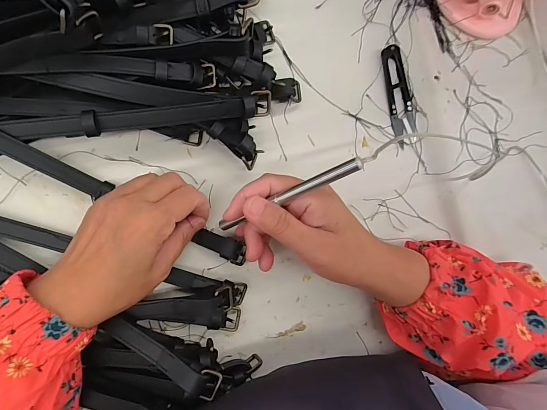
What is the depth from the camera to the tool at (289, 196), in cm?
24.2
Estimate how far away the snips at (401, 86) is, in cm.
32.3
